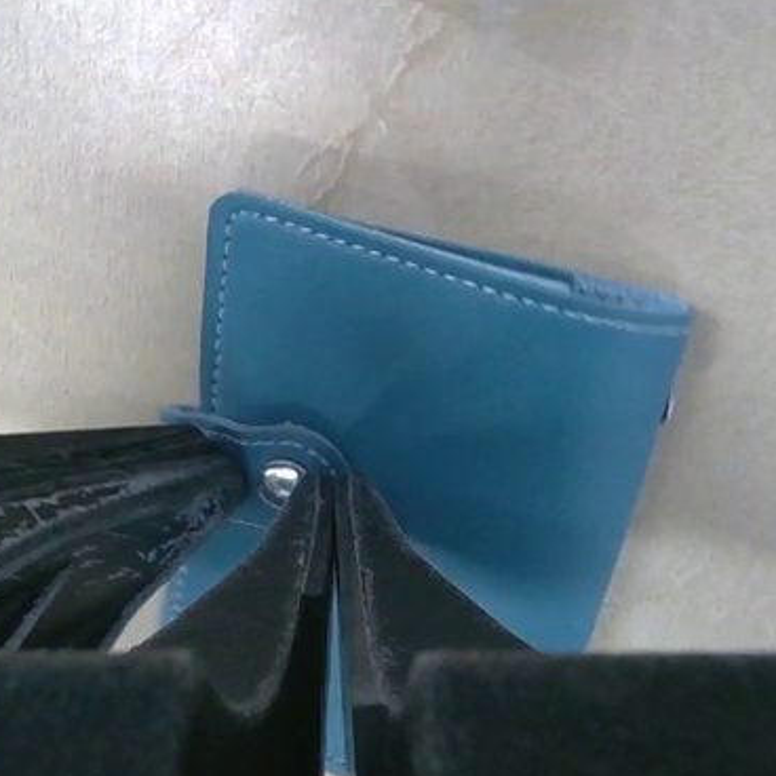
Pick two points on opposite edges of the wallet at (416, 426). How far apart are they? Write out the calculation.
True size ≈ 7.6 cm
Edge pixels: (202, 375), (642, 481)
Size in pixels = sqrt((642 - 202)^2 + (481 - 375)^2) = 453 px
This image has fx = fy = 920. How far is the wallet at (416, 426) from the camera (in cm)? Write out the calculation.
Distance from the camera = focal length * true size / size in pixels = 920 * 7.6 / 453 = 15.4 cm
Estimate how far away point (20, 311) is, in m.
0.187
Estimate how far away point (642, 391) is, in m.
0.133
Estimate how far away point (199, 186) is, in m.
0.162
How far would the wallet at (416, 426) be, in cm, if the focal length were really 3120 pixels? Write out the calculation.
Distance from the camera = focal length * true size / size in pixels = 3120 * 7.6 / 453 = 52.3 cm
